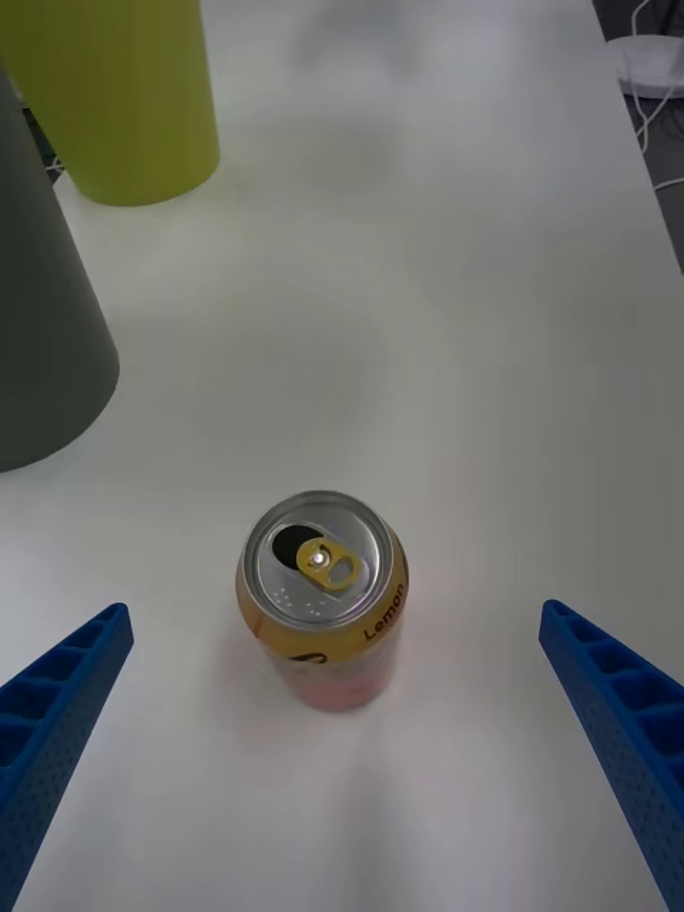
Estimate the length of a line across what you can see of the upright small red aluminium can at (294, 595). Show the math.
Actual span ≈ 6.2 cm
Edges: (235, 585), (402, 614)
Apparent span = √((402 − 235)² + (614 − 585)²) = 169 px
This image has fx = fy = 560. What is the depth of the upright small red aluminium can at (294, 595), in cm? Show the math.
Distance from the camera = focal length × actual span ÷ apparent span = 560 × 6.2 ÷ 169 = 20.5 cm
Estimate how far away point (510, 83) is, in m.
0.671
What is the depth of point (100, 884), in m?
0.252
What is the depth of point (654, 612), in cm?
31.1
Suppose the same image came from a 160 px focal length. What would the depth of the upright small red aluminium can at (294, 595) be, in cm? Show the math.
Distance from the camera = focal length × actual span ÷ apparent span = 160 × 6.2 ÷ 169 = 5.9 cm
